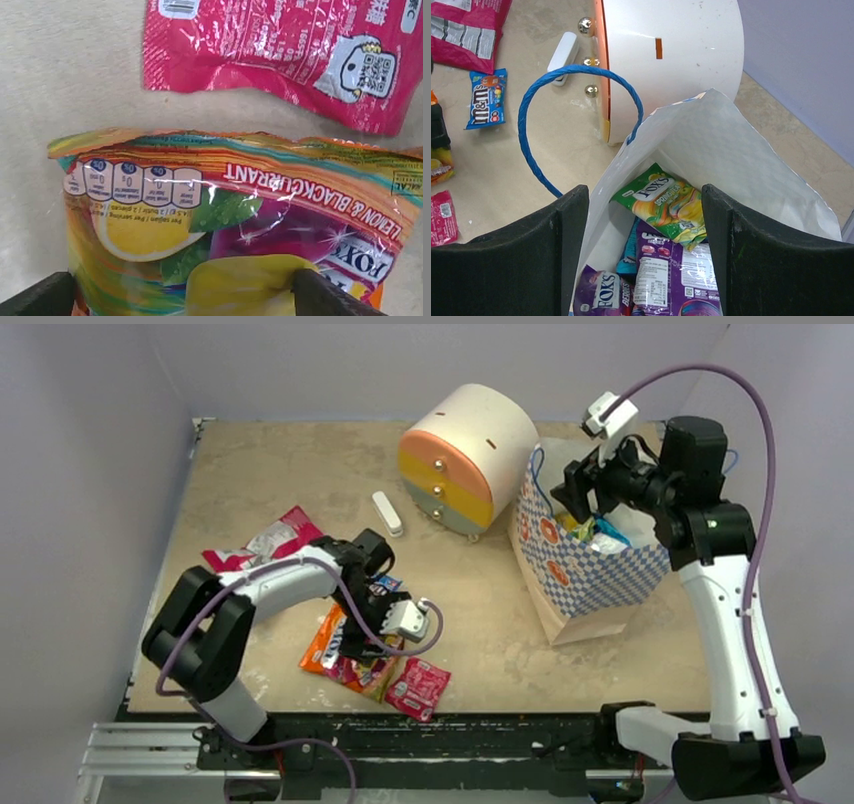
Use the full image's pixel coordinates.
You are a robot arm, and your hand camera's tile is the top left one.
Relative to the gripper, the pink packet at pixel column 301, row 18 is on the right.
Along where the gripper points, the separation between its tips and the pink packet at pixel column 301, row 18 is 0.050 m.
